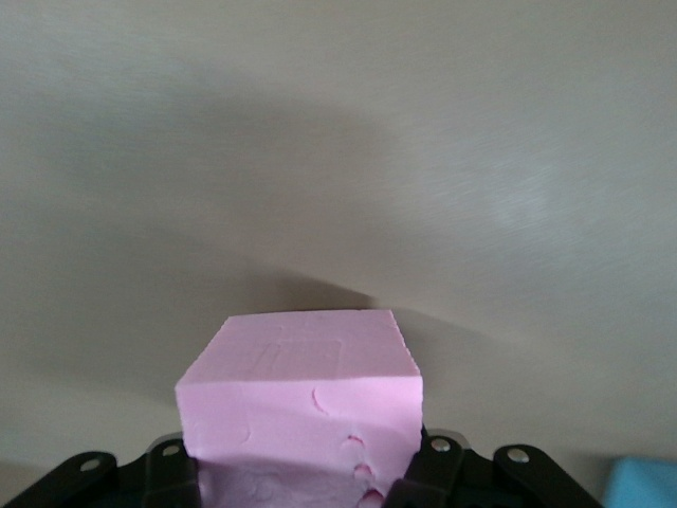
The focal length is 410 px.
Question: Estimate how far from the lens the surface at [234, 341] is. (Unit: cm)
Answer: From where the picture was taken, the surface at [234, 341] is about 12.9 cm away.

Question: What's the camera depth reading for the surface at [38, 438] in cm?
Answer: From the look of it, the surface at [38, 438] is 18.9 cm from the camera.

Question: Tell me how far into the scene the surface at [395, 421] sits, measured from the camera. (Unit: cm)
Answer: The range from the camera to the surface at [395, 421] is 10.1 cm.

